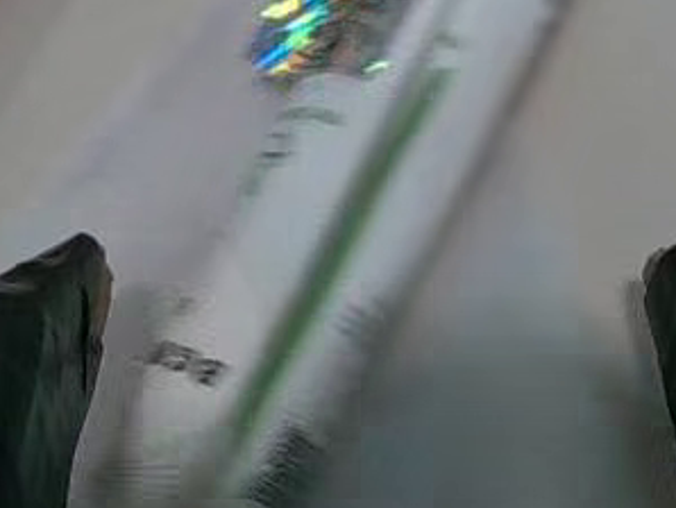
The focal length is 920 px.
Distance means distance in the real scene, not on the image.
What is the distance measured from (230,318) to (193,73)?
0.195 ft

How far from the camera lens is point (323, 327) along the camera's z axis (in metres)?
0.108

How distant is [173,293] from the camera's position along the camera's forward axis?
12.7cm

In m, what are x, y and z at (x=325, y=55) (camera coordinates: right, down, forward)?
(-0.002, -0.028, 0.127)

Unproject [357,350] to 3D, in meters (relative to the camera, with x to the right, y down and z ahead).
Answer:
(0.002, 0.011, 0.110)

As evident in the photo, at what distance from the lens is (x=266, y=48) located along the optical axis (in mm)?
147

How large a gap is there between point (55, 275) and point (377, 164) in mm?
45

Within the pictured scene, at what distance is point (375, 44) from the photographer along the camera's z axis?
12.5 cm

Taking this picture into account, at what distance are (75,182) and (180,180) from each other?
0.025 metres

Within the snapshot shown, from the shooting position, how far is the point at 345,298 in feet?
0.362

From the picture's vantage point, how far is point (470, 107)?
0.399ft

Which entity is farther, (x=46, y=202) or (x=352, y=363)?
(x=46, y=202)

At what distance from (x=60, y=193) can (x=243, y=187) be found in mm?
46

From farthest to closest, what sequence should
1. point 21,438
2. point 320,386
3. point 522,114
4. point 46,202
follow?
point 46,202, point 522,114, point 320,386, point 21,438

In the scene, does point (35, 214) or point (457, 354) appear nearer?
point (457, 354)

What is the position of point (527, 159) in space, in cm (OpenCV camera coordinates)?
(2.5, -1.3, 12.4)

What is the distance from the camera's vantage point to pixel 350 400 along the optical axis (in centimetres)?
11.4

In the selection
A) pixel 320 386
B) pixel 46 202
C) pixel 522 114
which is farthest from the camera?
pixel 46 202

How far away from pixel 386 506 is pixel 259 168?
0.045 meters

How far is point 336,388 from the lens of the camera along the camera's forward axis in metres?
0.108

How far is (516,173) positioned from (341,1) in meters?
0.038

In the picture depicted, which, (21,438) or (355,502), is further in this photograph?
(355,502)

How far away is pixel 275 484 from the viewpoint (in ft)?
0.344
